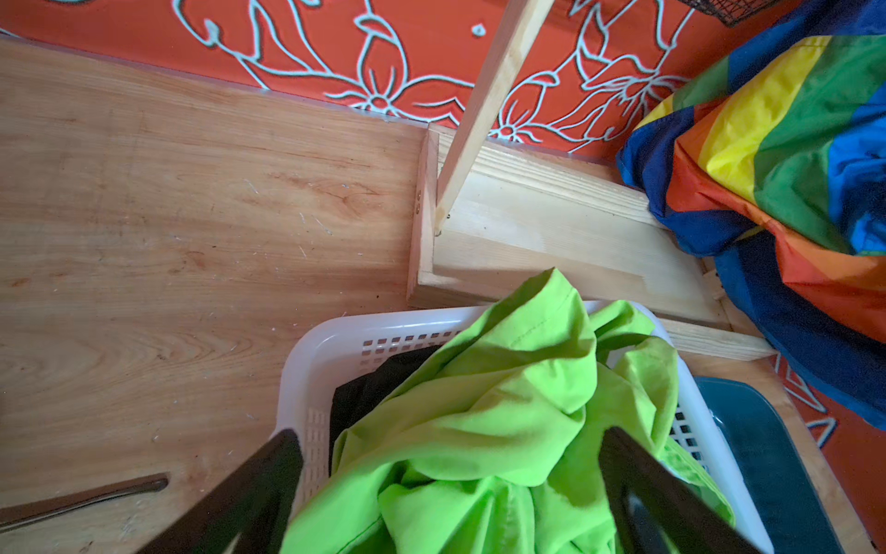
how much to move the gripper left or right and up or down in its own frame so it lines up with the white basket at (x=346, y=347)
Left 2.8 inches; down 2.2 inches
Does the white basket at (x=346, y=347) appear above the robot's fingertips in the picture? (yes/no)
Yes
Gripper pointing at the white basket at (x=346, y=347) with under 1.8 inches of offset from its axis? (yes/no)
No
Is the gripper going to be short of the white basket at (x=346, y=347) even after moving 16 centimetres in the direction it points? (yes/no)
No
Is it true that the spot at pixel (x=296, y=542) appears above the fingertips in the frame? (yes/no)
No
